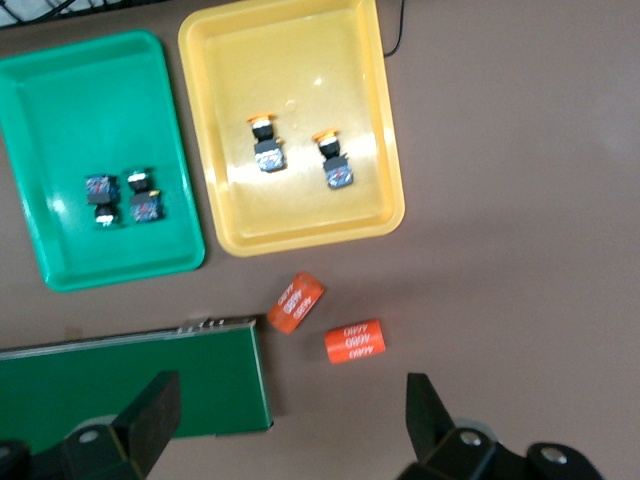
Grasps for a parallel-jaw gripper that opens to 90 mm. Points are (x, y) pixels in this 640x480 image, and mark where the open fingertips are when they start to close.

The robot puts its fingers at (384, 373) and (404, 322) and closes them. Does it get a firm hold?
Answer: No

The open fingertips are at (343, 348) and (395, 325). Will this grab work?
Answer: No

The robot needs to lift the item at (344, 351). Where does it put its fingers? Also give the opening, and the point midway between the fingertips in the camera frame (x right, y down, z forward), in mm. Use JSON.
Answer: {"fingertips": [[350, 310], [360, 362]], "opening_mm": 83, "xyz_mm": [49, 140, 571]}

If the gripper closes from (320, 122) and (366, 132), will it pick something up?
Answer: No

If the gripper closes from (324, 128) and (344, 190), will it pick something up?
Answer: Yes

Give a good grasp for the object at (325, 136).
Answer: [[315, 166], [352, 153]]

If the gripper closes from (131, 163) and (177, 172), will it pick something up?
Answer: No

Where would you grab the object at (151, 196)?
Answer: [[127, 195], [170, 196]]

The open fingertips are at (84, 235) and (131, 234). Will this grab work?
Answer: No

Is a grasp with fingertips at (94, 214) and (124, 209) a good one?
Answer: Yes

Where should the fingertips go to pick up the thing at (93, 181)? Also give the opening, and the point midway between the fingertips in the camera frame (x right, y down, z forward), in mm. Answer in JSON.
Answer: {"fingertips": [[83, 198], [131, 202]], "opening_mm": 74, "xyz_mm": [-318, -61, 568]}

